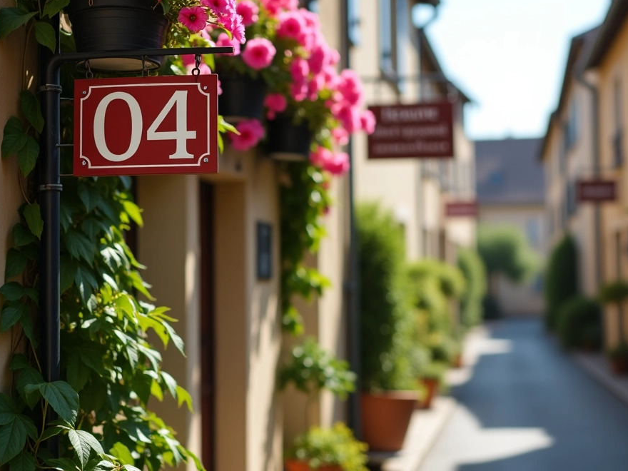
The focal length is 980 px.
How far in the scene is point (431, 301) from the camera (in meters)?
14.8

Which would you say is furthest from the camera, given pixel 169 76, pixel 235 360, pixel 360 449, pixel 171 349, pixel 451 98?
pixel 451 98

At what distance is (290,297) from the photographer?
7840mm

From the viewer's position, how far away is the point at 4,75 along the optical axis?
359cm

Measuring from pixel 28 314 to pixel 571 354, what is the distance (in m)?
21.5

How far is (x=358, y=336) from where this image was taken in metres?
10.0

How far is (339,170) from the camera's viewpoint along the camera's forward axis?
7581 mm

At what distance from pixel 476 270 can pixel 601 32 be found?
12.9 m

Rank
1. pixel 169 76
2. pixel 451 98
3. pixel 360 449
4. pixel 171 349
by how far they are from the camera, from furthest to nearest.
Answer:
1. pixel 451 98
2. pixel 360 449
3. pixel 171 349
4. pixel 169 76

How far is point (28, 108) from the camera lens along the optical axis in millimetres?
3682

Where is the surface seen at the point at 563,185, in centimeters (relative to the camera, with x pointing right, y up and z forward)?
(785, 158, 3063)

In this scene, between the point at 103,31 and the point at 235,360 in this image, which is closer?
the point at 103,31

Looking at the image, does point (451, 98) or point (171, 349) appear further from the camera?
point (451, 98)

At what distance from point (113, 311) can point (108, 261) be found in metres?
0.21

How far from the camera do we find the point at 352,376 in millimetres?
8030

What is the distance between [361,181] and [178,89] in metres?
7.93

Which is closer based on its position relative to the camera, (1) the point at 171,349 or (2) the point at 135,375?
(2) the point at 135,375

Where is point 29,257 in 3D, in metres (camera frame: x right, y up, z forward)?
(-1.06, -0.08, 3.70)

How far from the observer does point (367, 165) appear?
38.6ft

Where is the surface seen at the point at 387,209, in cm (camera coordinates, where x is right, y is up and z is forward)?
(94, 33, 1256)

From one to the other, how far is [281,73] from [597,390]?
1163 cm

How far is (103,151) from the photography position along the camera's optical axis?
357cm

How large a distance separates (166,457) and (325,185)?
3.80 meters
